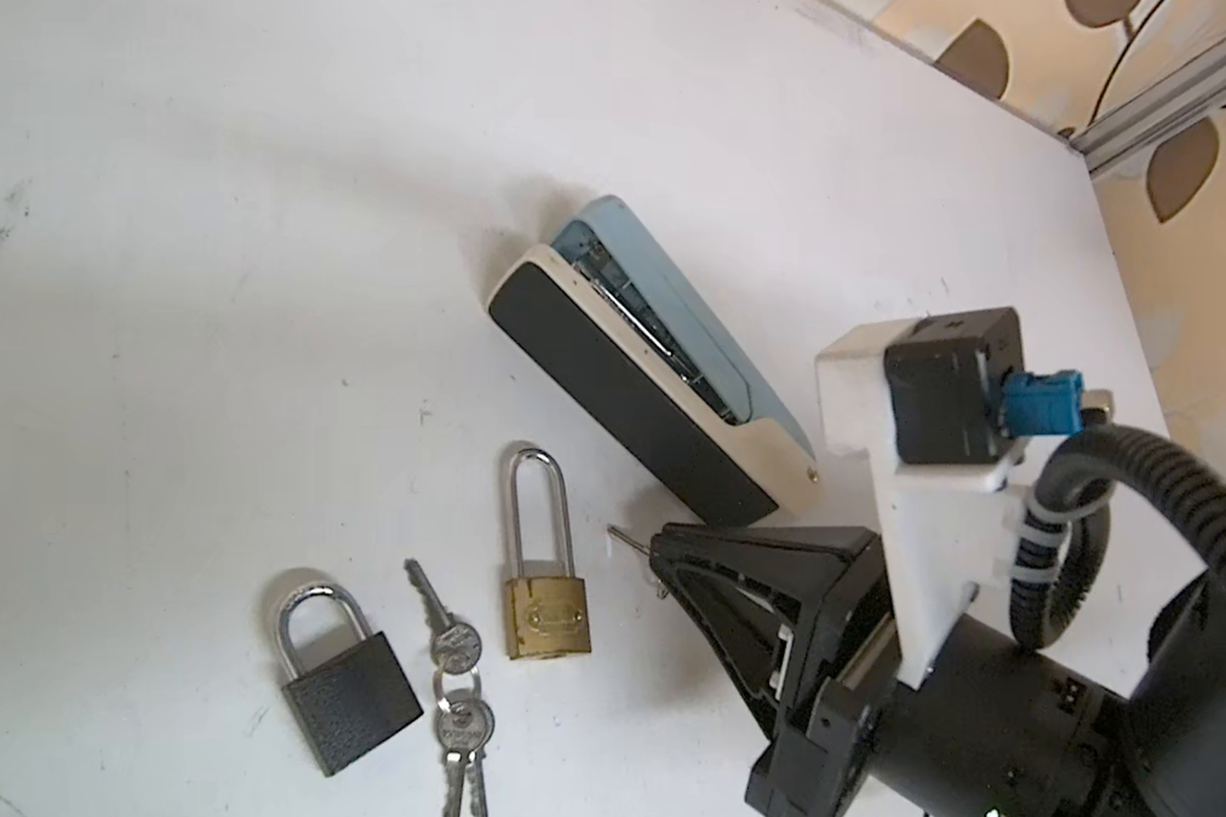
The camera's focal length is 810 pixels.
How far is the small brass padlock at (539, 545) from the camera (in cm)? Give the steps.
Actual span: about 7.7 cm
Opposite edges: (530, 445), (550, 656)
Apparent span = sqrt((550 - 530)^2 + (656 - 445)^2) = 212 px
Depth = focal length * actual span / apparent span = 810 * 7.7 / 212 = 29.4 cm
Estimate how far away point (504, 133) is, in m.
0.35
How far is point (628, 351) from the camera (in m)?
0.30
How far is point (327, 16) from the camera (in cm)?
31.5
